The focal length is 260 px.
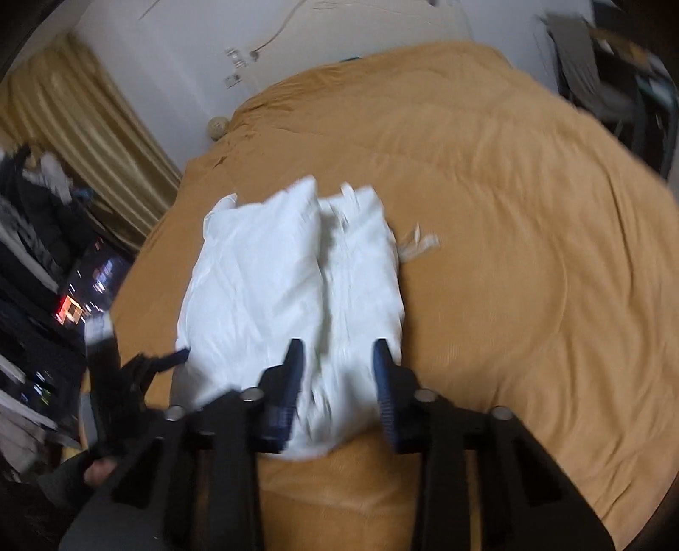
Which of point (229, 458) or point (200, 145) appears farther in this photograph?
point (200, 145)

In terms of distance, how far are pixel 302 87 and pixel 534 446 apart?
1.51 meters

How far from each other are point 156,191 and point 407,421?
6.917 ft

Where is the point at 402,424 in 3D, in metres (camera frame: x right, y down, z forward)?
(0.022, 0.047, 0.076)

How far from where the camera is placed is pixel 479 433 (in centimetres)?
6.7

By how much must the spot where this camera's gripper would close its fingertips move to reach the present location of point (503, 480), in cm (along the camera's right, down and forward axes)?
(4.4, 1.7, -8.4)

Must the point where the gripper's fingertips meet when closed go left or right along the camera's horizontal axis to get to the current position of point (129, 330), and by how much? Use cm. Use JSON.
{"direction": "left", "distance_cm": 53.0}

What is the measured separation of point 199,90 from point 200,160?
103.3cm

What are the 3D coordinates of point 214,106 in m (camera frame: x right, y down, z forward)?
(-0.910, -1.327, 1.511)

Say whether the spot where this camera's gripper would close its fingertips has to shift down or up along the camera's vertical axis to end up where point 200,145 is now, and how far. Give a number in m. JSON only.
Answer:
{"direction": "up", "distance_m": 1.126}

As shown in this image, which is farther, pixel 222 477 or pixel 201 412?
pixel 201 412

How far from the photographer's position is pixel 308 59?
1.17m

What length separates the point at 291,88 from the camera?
1126 millimetres

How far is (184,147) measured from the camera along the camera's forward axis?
1646mm

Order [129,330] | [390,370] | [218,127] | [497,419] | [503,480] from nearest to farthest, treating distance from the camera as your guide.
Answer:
[503,480] < [497,419] < [390,370] < [129,330] < [218,127]

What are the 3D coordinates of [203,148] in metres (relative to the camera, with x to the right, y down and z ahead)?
(-1.064, -1.070, 1.732)

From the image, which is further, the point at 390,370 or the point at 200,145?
the point at 200,145

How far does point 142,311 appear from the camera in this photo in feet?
1.75

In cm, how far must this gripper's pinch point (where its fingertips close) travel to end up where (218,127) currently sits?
206.3

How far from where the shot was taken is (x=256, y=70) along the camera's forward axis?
125.5cm

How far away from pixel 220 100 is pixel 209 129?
9.33 inches

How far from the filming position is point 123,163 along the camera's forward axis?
4.045 feet

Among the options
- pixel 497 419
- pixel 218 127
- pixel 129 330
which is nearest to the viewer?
pixel 497 419

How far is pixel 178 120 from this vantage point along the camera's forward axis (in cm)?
145.1

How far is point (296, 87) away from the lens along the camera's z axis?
1.11 m

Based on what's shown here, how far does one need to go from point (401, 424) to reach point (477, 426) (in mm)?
27
